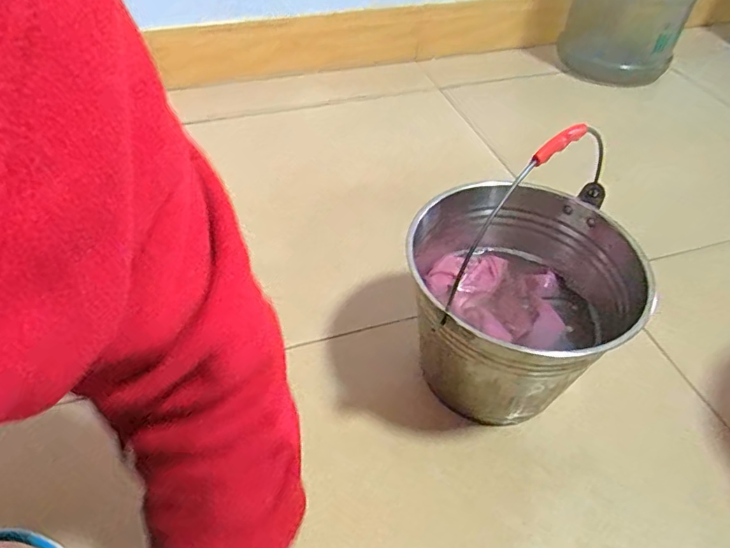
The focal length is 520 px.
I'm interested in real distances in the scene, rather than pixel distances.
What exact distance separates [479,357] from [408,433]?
16.3cm

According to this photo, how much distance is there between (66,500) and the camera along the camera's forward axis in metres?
0.537

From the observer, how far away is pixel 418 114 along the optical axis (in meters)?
1.153

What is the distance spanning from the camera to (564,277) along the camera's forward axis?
635 millimetres

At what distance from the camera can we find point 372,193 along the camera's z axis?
0.969 metres

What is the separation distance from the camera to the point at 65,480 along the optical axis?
0.547 metres

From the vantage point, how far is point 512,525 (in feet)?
1.793

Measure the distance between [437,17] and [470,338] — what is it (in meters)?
0.895

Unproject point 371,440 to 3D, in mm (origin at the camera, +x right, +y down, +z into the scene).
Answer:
(8, 191, 592)

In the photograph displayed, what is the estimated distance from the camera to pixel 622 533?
543 mm

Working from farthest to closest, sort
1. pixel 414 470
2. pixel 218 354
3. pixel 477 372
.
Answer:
pixel 414 470
pixel 477 372
pixel 218 354

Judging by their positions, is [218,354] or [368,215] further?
[368,215]

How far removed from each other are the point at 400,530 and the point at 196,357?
0.366m

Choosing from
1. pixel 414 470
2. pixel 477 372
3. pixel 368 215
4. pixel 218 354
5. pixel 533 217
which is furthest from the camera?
pixel 368 215

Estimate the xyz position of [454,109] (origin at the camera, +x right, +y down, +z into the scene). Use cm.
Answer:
(19.2, -35.5, 111.5)

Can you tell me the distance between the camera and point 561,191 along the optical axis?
23.68 inches

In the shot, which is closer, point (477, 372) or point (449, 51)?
point (477, 372)

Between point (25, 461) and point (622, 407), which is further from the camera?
point (622, 407)

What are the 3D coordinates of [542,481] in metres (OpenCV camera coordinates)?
(0.199, 0.232, 0.578)

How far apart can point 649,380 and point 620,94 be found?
0.755 metres

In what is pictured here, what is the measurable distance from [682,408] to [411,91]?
0.861 metres

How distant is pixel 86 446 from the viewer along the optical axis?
57.3 centimetres

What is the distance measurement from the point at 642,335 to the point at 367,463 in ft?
1.385
